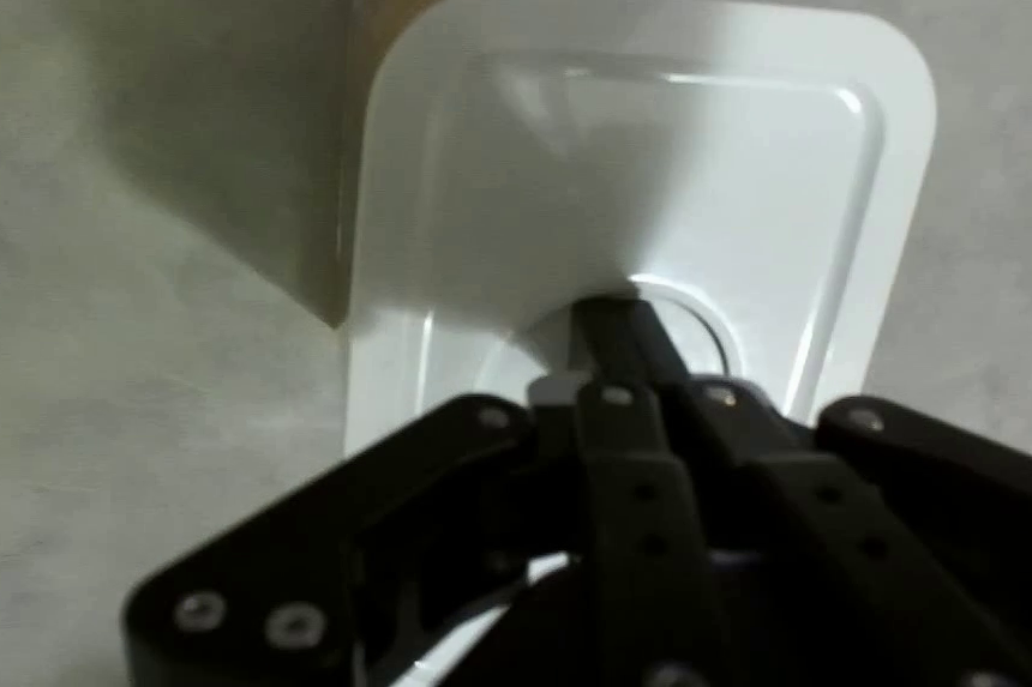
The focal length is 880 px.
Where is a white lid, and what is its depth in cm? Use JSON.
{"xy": [750, 172], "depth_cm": 16.4}
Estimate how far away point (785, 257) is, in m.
0.171
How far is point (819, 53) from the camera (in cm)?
15.5
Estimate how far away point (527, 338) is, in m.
0.170
